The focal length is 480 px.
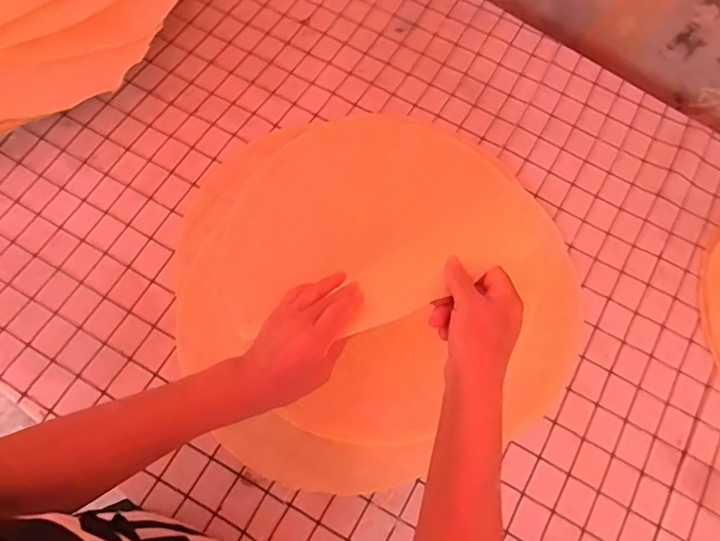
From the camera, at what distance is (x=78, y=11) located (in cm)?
57.3

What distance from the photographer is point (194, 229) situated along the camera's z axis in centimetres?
56.5

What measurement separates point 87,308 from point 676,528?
0.674 m

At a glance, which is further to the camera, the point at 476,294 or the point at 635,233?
the point at 635,233

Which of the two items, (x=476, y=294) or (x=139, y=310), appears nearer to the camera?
(x=476, y=294)

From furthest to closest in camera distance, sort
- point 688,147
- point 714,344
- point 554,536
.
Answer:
point 688,147, point 714,344, point 554,536

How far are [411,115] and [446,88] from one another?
0.231ft

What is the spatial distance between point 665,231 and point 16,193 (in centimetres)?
80.4

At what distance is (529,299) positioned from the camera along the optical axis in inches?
21.95

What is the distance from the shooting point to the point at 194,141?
0.606 metres

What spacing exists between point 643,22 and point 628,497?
0.619 meters

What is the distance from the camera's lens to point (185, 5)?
0.680m

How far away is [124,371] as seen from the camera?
516 mm

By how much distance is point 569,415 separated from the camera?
527 mm

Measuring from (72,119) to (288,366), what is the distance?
45.8 cm

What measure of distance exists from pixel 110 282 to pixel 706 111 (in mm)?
863

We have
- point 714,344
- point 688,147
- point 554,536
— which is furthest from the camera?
point 688,147

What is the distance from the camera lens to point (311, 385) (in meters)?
0.409

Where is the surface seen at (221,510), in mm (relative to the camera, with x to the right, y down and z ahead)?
(-139, 241, 478)

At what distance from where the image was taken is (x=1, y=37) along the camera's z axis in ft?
1.787

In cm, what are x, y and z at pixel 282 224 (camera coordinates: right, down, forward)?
(-9.2, -5.3, 56.0)

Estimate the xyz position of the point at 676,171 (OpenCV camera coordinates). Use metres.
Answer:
(0.421, -0.131, 0.634)

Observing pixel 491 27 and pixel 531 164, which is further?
pixel 491 27
